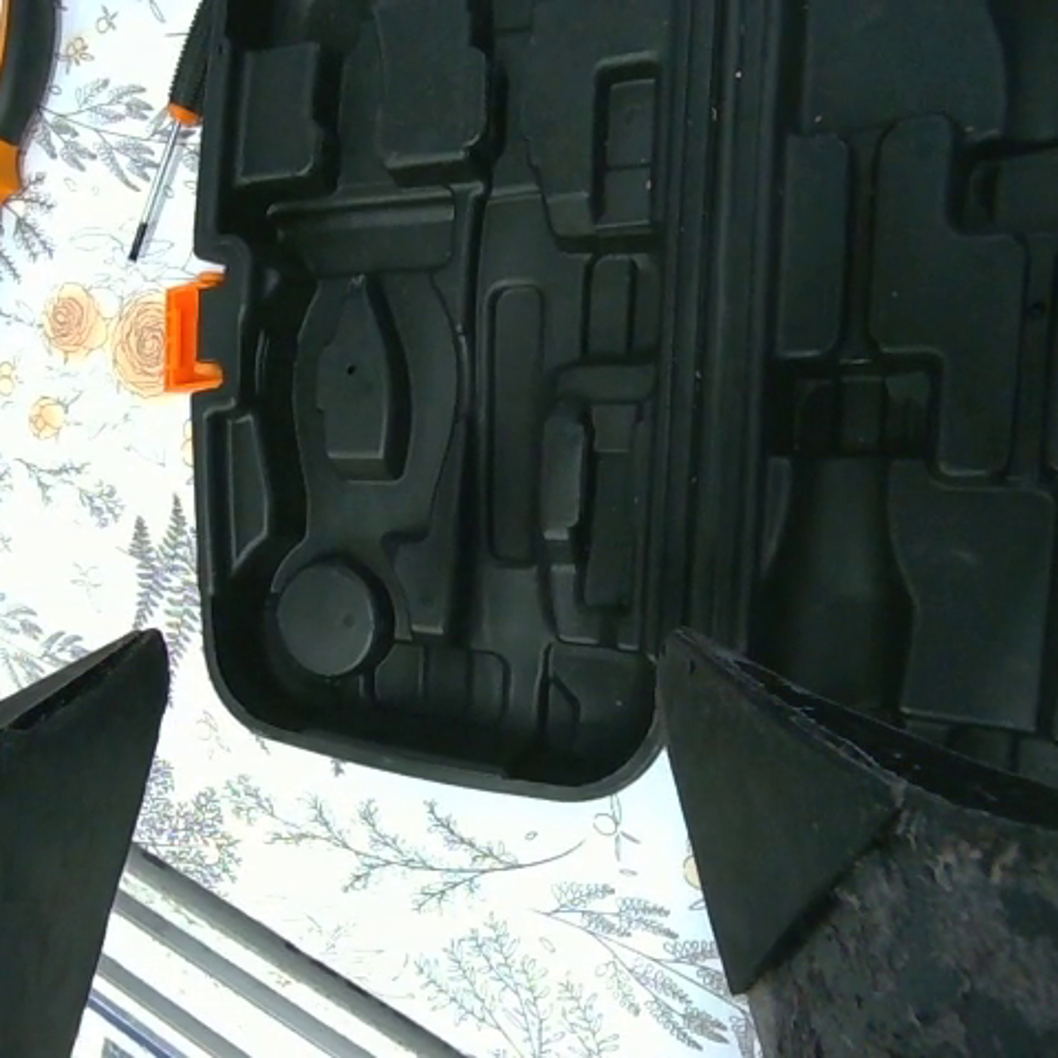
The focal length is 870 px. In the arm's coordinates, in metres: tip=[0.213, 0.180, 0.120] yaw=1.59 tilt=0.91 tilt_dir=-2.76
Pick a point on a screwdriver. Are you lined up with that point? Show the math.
Screwdriver: pixel (181, 87)
Where the gripper would land if lowered straight down: (559, 594)
Gap right in the image: about -0.132 m
Gap up in the image: about 0.167 m
Image right, in the arm's axes = (cos(yaw), sin(yaw)) = (cos(1.59), sin(1.59)) = (-0.019, 1.000)
Image up, in the arm's axes = (-sin(yaw), cos(yaw)) = (-1.000, -0.019)
Move = gap right * image right + gap up * image up = -0.132 * (-0.019, 1.000) + 0.167 * (-1.000, -0.019) = (-0.164, -0.135) m
New position = tip + move = (0.213, 0.180) + (-0.164, -0.135) = (0.049, 0.045) m
Distance to move = sqrt((-0.164)^2 + (-0.135)^2) = 0.212 m
Lined up (within 0.02 m)? 0.212 >= 0.02, so no
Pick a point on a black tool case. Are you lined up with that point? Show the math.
Black tool case: pixel (629, 320)
Where the gripper would land if lowered straight down: (559, 594)
Gap right in the image: about 0.015 m
Gap up in the image: about 0.075 m
Image right, in the arm's axes = (cos(yaw), sin(yaw)) = (cos(1.59), sin(1.59)) = (-0.019, 1.000)
Image up, in the arm's axes = (-sin(yaw), cos(yaw)) = (-1.000, -0.019)
Move = gap right * image right + gap up * image up = 0.015 * (-0.019, 1.000) + 0.075 * (-1.000, -0.019) = (-0.075, 0.014) m
New position = tip + move = (0.213, 0.180) + (-0.075, 0.014) = (0.138, 0.194) m
Distance to move = sqrt((-0.075)^2 + 0.014^2) = 0.076 m
Lined up (within 0.02 m)? 0.076 >= 0.02, so no
